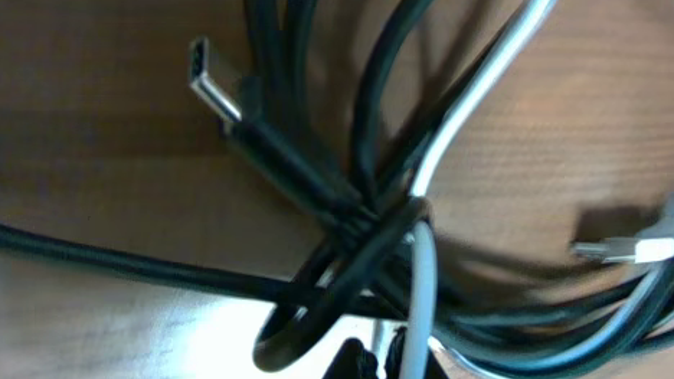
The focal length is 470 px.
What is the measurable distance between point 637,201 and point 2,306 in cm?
16.0

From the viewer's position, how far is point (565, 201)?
124 mm

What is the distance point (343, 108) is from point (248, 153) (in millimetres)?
24

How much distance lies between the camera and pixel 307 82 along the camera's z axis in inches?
3.71

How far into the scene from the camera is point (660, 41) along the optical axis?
117mm

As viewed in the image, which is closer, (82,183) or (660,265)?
(82,183)

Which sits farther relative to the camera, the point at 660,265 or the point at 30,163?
the point at 660,265

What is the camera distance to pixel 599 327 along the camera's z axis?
0.436 ft

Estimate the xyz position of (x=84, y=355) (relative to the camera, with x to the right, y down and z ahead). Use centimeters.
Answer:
(-5.2, 3.4, 10.1)

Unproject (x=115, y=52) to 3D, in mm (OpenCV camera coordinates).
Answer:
(-38, -24, 85)

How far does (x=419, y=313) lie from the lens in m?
0.084

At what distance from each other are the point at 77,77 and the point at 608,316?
14.9 cm

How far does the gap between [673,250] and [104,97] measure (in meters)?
0.150

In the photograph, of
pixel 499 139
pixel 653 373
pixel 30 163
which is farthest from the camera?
pixel 653 373

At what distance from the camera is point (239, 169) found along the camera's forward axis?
0.097 metres

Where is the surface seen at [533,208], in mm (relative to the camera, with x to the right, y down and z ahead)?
(53, 5, 122)

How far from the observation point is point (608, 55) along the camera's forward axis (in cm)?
11.3

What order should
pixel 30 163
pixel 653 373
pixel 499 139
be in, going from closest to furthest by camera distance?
pixel 30 163, pixel 499 139, pixel 653 373

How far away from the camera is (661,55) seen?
0.118 meters

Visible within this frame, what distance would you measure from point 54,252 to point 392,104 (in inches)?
2.78

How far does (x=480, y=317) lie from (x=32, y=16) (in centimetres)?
11.4

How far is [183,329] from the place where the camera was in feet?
0.345

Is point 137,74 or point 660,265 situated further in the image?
point 660,265
